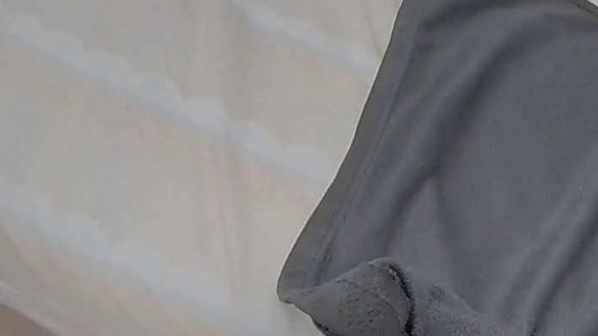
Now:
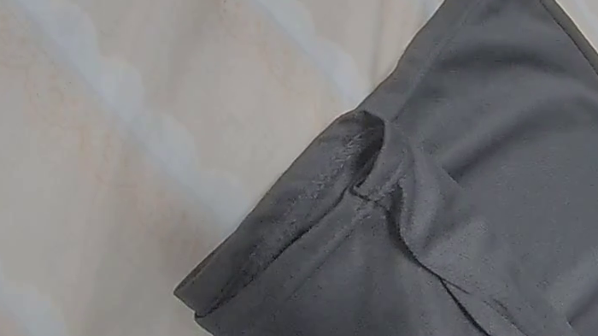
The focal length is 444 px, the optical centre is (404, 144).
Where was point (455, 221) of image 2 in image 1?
[485, 138]
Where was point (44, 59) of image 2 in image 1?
[146, 113]
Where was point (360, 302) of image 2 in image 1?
[436, 201]
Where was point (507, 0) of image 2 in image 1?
out of view
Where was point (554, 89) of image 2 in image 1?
[522, 15]
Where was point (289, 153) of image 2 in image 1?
[341, 120]
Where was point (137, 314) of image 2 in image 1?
[276, 261]
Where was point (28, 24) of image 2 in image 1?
[125, 96]
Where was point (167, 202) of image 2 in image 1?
[269, 177]
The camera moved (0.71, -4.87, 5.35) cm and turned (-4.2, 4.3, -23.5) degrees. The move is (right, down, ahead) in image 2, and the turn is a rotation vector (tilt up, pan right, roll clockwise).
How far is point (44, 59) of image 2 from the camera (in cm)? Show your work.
Match in image 1: (146, 113)
Lens distortion: too large to triangulate
Depth ≈ 12.6 cm
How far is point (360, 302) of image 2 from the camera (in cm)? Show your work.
Match in image 1: (436, 201)
Lens distortion: small
With the camera's turn undone = (436, 201) rotated by (4.2, -4.3, 23.5) degrees = (385, 170)
Shift in y = 170 − 302 = -132 px
Pixels from centre = 170 − 144 = 26 px
Depth = (focal length × move down − pixels from centre × move ahead) ÷ shift = (444 × (-4.87) − 26 × 5.35) ÷ (-132) = (-2162.28 − 139.1) ÷ (-132) = -2301.38 ÷ (-132) = 17.4 cm
